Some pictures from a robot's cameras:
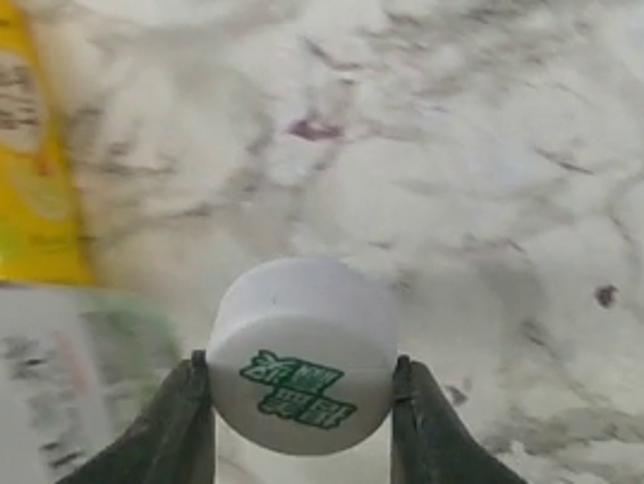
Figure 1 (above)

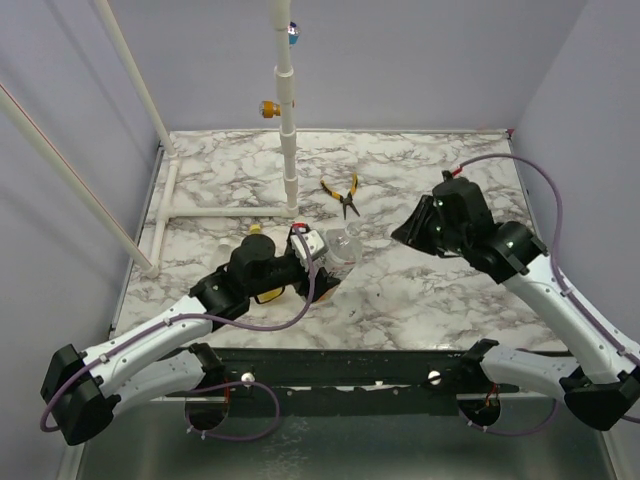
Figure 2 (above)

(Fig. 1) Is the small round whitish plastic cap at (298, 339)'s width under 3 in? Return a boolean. True
